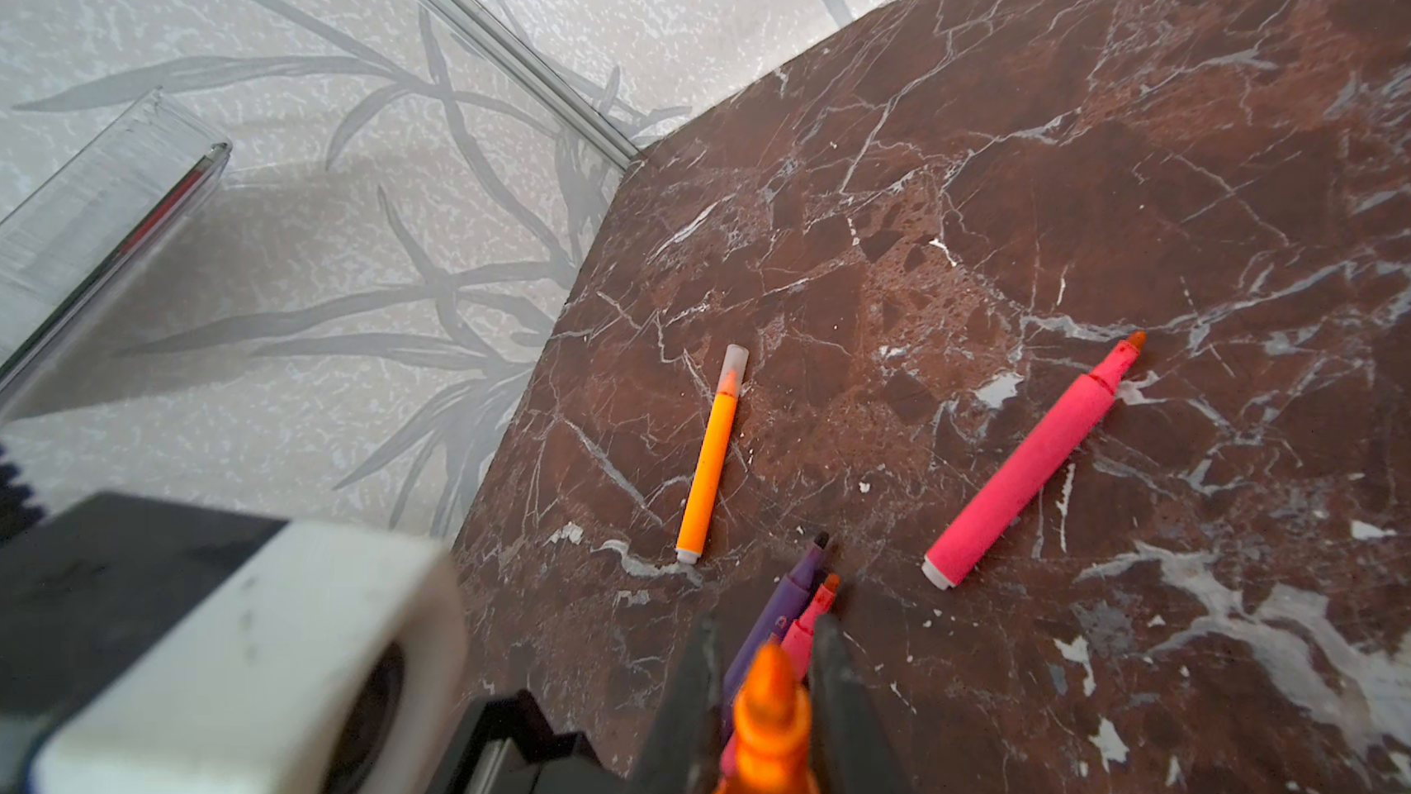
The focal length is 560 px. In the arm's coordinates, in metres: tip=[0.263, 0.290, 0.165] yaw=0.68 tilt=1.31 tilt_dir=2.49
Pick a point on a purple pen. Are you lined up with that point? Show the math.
Purple pen: at (787, 604)
Going straight down, the gripper lands at: (1072, 748)
Error right in the image ≈ -0.104 m
Error up in the image ≈ 0.061 m
Image right, in the arm's axes = (cos(yaw), sin(yaw)) = (cos(0.68), sin(0.68)) = (0.778, 0.629)
Image up, in the arm's axes = (-sin(yaw), cos(yaw)) = (-0.629, 0.778)
Move = error right · image right + error up · image up = -0.104 · (0.778, 0.629) + 0.061 · (-0.629, 0.778) = (-0.119, -0.018) m
New position = tip + move = (0.263, 0.290) + (-0.119, -0.018) = (0.144, 0.272) m
Distance to move = √((-0.119)² + (-0.018)²) = 0.120 m
Lined up (within 0.02 m)? 0.120 ≥ 0.02, so no
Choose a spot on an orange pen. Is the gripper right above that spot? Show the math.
Orange pen: at (715, 446)
Going straight down, the gripper lands at: (1072, 748)
Error right in the image ≈ -0.155 m
Error up in the image ≈ 0.161 m
Image right, in the arm's axes = (cos(yaw), sin(yaw)) = (cos(0.68), sin(0.68)) = (0.778, 0.629)
Image up, in the arm's axes = (-sin(yaw), cos(yaw)) = (-0.629, 0.778)
Move = error right · image right + error up · image up = -0.155 · (0.778, 0.629) + 0.161 · (-0.629, 0.778) = (-0.222, 0.028) m
New position = tip + move = (0.263, 0.290) + (-0.222, 0.028) = (0.041, 0.318) m
Distance to move = √((-0.222)² + 0.028²) = 0.224 m
Lined up (within 0.02 m)? 0.224 ≥ 0.02, so no
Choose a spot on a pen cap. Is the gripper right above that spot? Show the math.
Pen cap: at (731, 377)
Going straight down, the gripper lands at: (1072, 748)
Error right in the image ≈ -0.142 m
Error up in the image ≈ 0.206 m
Image right, in the arm's axes = (cos(yaw), sin(yaw)) = (cos(0.68), sin(0.68)) = (0.778, 0.629)
Image up, in the arm's axes = (-sin(yaw), cos(yaw)) = (-0.629, 0.778)
Move = error right · image right + error up · image up = -0.142 · (0.778, 0.629) + 0.206 · (-0.629, 0.778) = (-0.240, 0.071) m
New position = tip + move = (0.263, 0.290) + (-0.240, 0.071) = (0.023, 0.361) m
Distance to move = √((-0.240)² + 0.071²) = 0.250 m
Lined up (within 0.02 m)? 0.250 ≥ 0.02, so no
